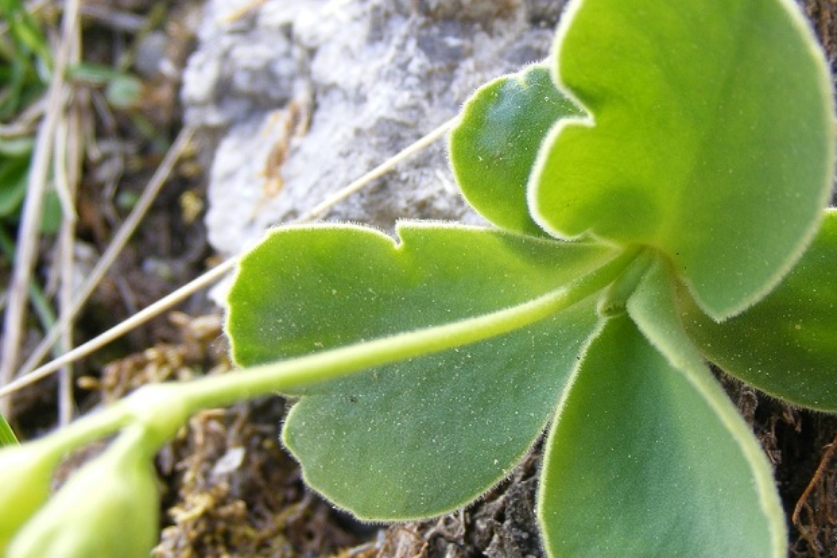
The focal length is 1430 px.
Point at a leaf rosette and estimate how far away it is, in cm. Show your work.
Location: (632, 318)
Opposite edges: (438, 512), (799, 16)
Apparent size = √((799 − 438)² + (512 − 16)²) = 613 px
Physical size ≈ 6.4 cm
Depth = focal length × physical size / apparent size = 1430 × 6.4 / 613 = 14.9 cm
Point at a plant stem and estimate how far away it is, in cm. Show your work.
Location: (322, 365)
Opposite edges: (47, 438), (642, 252)
Apparent size = √((642 − 47)² + (438 − 252)²) = 623 px
Physical size ≈ 5.4 cm
Depth = focal length × physical size / apparent size = 1430 × 5.4 / 623 = 12.4 cm
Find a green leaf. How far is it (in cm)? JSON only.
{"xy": [665, 510], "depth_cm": 14.5}
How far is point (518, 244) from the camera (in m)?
0.159
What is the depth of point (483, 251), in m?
0.159
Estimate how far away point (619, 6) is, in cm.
13.3
